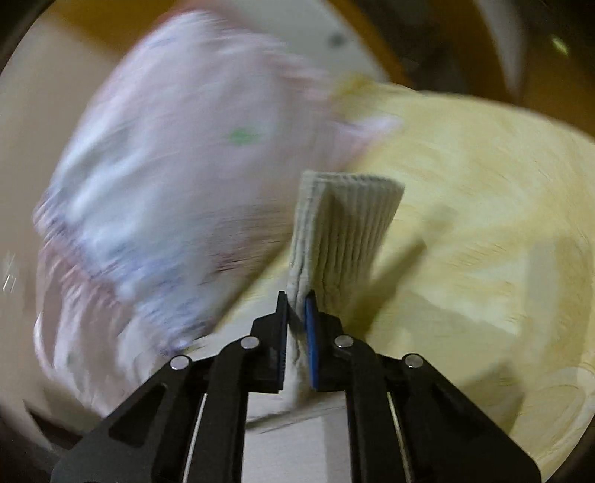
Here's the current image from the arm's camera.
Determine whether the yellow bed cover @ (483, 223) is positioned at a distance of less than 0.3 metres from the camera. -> Yes.
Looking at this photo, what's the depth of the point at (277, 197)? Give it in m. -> About 0.239 metres.
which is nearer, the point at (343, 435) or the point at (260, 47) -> The point at (343, 435).
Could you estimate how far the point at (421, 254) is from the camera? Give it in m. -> About 0.158 metres.
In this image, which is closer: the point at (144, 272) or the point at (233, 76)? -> The point at (233, 76).
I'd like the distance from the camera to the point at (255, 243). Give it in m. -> About 0.259 metres.
